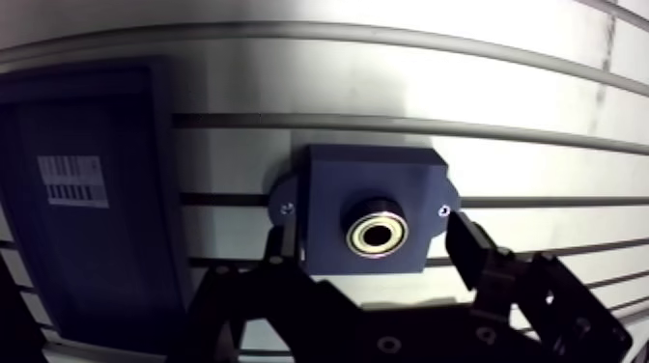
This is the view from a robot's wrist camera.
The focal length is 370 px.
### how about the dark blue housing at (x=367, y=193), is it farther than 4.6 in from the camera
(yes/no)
Yes

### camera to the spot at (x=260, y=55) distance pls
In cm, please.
18 cm

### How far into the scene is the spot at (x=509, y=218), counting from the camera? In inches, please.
9 in

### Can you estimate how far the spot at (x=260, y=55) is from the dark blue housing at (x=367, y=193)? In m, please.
0.09 m

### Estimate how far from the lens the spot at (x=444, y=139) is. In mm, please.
209 mm

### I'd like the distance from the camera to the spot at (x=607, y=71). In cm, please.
19 cm

